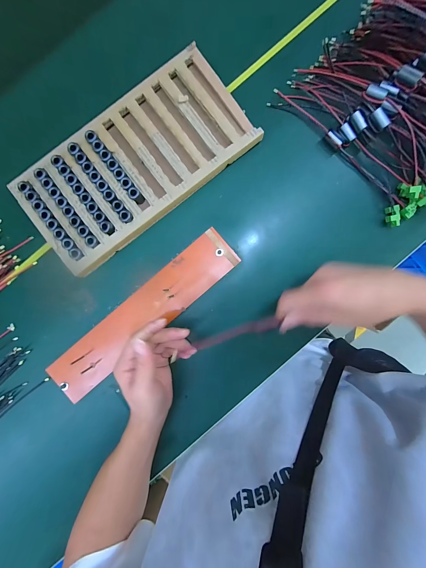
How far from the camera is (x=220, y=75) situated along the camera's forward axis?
1.227 feet

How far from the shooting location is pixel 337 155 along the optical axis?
1.252 feet

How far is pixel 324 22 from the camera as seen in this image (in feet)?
1.233

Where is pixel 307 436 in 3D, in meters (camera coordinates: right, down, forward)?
(0.102, 0.164, 0.253)

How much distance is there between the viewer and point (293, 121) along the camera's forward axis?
1.242ft

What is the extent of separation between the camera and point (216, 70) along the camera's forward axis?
0.374 m

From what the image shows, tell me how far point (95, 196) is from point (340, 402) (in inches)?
16.98

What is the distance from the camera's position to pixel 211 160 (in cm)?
35.6

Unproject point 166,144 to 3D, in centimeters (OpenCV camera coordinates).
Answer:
(-7.2, -21.4, 35.9)

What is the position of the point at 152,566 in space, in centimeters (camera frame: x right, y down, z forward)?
(-6.1, 28.6, 23.7)

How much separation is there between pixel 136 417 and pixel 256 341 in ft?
0.669

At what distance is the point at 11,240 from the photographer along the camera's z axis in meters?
0.388

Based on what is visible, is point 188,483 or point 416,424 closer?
point 416,424

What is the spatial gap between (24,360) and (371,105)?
2.183 ft

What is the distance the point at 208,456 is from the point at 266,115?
0.517 m

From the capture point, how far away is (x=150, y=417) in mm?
308

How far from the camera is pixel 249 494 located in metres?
0.228

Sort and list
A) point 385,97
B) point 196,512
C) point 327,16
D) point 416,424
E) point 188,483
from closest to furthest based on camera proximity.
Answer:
1. point 416,424
2. point 196,512
3. point 188,483
4. point 385,97
5. point 327,16

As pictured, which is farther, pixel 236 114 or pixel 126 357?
pixel 236 114

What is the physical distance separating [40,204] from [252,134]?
1.105 ft

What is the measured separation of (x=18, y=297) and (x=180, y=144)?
360mm

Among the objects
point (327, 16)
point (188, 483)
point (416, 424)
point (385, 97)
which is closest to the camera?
point (416, 424)
